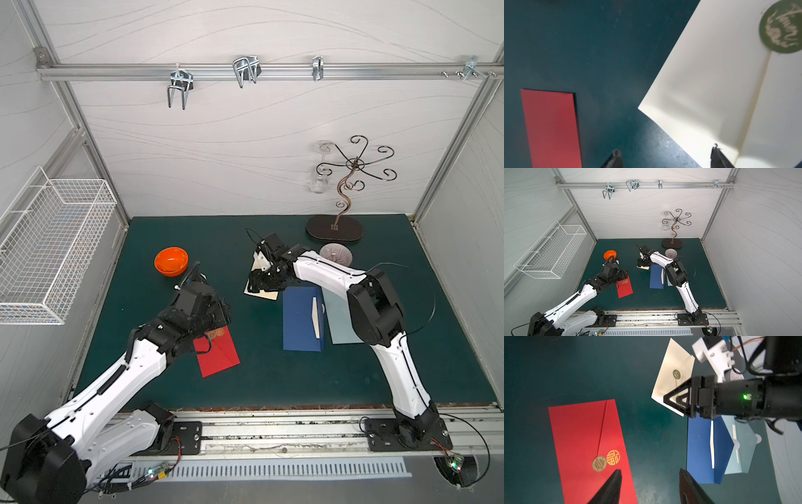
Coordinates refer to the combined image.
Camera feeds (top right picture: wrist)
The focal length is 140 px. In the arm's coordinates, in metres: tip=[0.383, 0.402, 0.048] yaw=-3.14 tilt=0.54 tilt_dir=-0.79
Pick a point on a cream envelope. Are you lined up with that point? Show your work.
Cream envelope: pixel (731, 85)
Where the gripper would land: (676, 139)
Error right in the picture ≈ 0.040 m
Error up in the picture ≈ 0.046 m
Picture right, in the arm's axes = (cos(yaw), sin(yaw)) = (cos(-3.14), sin(-3.14)) = (-1.000, -0.002)
Picture up, in the arm's axes = (-sin(yaw), cos(yaw)) = (0.002, -1.000)
Move = error right × picture right + error up × picture up = 0.040 × (-1.000, -0.002) + 0.046 × (0.002, -1.000) = (-0.040, -0.046) m
Target = tip + move = (0.383, 0.402) + (-0.040, -0.046) = (0.343, 0.356) m
Distance to move = √((-0.040)² + (-0.046)²) = 0.061 m
Lined up (within 0.02 m)? 0.061 ≥ 0.02, so no
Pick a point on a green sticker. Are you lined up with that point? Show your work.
Green sticker: pixel (789, 25)
Where the gripper would land: (676, 139)
Error right in the picture ≈ 0.069 m
Error up in the picture ≈ 0.081 m
Picture right, in the arm's axes = (cos(yaw), sin(yaw)) = (cos(-3.14), sin(-3.14)) = (-1.000, -0.002)
Picture up, in the arm's axes = (-sin(yaw), cos(yaw)) = (0.002, -1.000)
Move = error right × picture right + error up × picture up = 0.069 × (-1.000, -0.002) + 0.081 × (0.002, -1.000) = (-0.069, -0.081) m
Target = tip + move = (0.383, 0.402) + (-0.069, -0.081) = (0.314, 0.321) m
Distance to move = √((-0.069)² + (-0.081)²) = 0.106 m
Lined up (within 0.02 m)? 0.106 ≥ 0.02, so no
